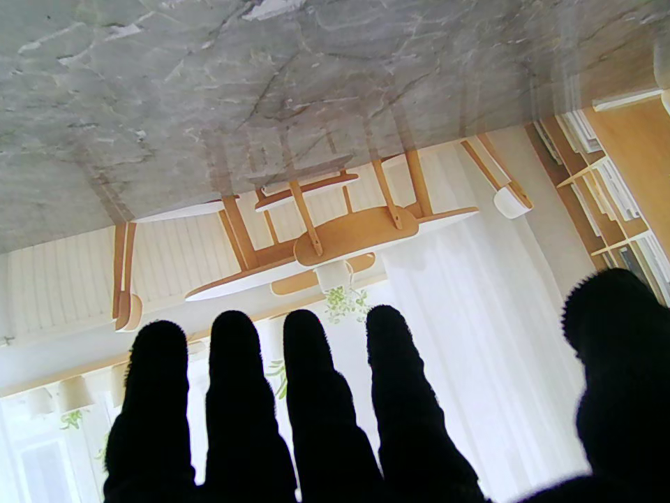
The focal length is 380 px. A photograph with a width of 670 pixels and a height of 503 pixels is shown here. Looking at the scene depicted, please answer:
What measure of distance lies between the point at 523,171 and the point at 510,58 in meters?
0.285

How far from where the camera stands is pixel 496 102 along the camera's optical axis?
438 mm

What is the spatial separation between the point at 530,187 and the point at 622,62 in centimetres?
18.9

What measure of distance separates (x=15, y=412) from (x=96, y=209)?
0.261m

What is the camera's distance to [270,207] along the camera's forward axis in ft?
1.803

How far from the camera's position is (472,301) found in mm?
506

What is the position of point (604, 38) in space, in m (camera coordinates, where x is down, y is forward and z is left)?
(-0.190, 0.327, -0.241)

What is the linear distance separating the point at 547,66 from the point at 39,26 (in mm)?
394

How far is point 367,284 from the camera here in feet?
1.682

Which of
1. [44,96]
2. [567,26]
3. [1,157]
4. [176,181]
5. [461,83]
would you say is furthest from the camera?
[176,181]

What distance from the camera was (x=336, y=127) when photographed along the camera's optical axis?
0.371 meters

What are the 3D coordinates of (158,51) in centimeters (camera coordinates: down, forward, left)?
(-9.8, 19.0, 8.6)

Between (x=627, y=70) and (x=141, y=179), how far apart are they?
0.568 metres

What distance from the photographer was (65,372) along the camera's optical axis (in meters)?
0.468

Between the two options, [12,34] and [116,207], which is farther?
[116,207]

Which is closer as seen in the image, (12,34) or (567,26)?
(12,34)

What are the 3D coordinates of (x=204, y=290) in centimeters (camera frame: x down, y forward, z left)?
(5.1, 51.0, 17.2)

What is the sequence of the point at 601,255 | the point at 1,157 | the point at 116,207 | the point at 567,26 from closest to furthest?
the point at 1,157 < the point at 567,26 < the point at 116,207 < the point at 601,255

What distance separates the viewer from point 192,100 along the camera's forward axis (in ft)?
0.806

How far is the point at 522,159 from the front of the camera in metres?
0.569

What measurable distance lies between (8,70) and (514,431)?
559 millimetres

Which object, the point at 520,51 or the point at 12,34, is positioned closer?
the point at 12,34

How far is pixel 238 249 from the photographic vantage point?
0.530 m
